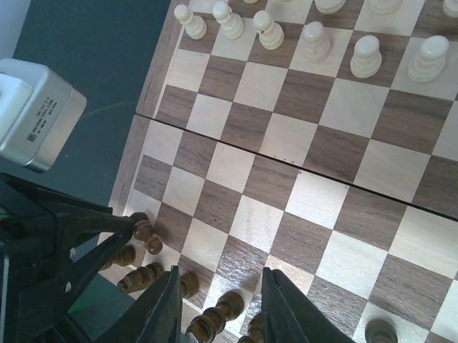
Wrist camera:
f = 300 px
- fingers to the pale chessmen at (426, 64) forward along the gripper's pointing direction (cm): 8.8
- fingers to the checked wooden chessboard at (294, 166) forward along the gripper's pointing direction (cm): 10.4
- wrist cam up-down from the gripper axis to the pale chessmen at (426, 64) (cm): up by 6.1
